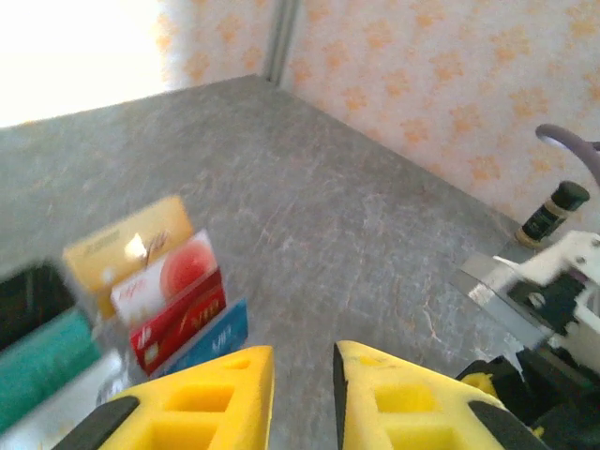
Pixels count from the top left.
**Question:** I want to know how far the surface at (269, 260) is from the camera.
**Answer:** 413 mm

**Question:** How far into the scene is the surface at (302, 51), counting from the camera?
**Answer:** 772 mm

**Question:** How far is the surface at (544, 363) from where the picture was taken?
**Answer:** 189 mm

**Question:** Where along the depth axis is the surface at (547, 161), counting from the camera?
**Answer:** 584 mm

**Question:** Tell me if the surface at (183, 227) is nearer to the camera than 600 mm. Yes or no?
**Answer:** yes

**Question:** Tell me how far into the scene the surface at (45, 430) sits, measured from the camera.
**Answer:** 198 mm

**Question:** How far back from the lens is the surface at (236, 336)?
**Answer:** 313 mm

